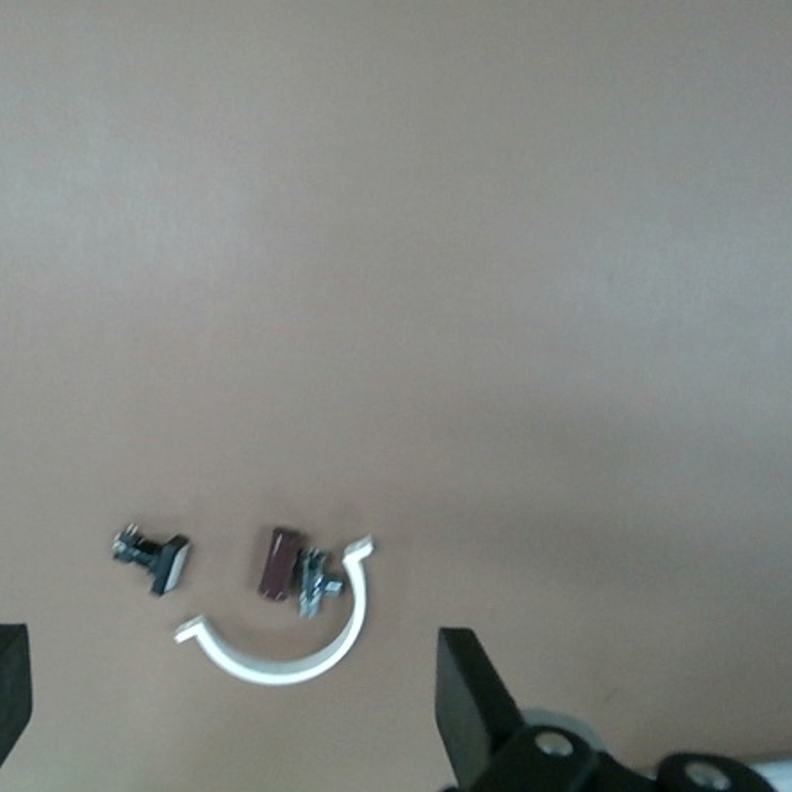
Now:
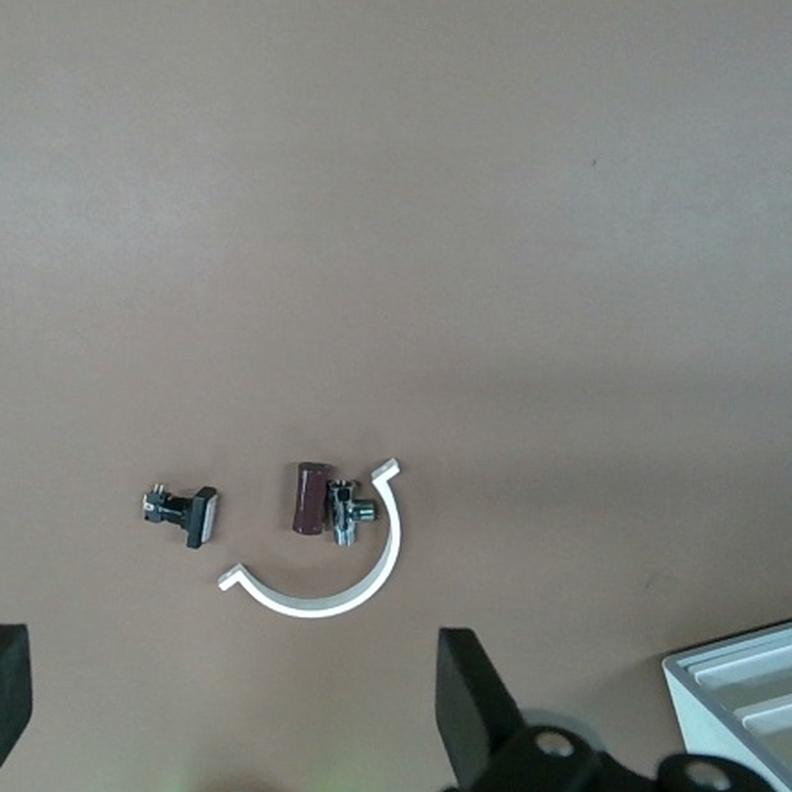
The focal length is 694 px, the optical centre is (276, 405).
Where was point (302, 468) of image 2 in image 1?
[277, 532]
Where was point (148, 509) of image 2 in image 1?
[119, 548]
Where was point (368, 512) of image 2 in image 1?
[335, 586]
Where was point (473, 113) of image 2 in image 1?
[497, 210]
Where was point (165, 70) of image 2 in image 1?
[200, 123]
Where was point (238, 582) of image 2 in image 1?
[195, 635]
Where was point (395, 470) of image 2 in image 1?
[368, 549]
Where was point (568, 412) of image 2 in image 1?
[549, 518]
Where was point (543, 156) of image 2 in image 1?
[560, 262]
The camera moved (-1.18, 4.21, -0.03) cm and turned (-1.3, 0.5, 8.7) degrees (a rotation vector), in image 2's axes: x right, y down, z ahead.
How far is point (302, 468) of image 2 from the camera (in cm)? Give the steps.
Same point in image 1: (277, 532)
Lens distortion: small
Corrected for the turn = (277, 532) rotated by (1.3, -0.5, -8.7) degrees = (289, 515)
Parallax in y = 515 - 468 = 47 px
Pixels from centre = 515 - 405 = 110 px
Depth = (focal length * move down - pixels from centre * move ahead) / parallax = (694 * 4.21 - 110 * (-0.03)) / 47 = (2921.74 - (-3.3)) / 47 = 2925.04 / 47 = 62.2 cm
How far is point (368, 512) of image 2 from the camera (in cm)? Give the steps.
Same point in image 1: (335, 586)
Lens distortion: small
Corrected for the turn = (335, 586) rotated by (1.3, -0.5, -8.7) degrees = (354, 559)
Parallax in y = 559 - 512 = 47 px
Pixels from centre = 559 - 405 = 154 px
Depth = (focal length * move down - pixels from centre * move ahead) / parallax = (694 * 4.21 - 154 * (-0.03)) / 47 = (2921.74 - (-4.62)) / 47 = 2926.36 / 47 = 62.3 cm
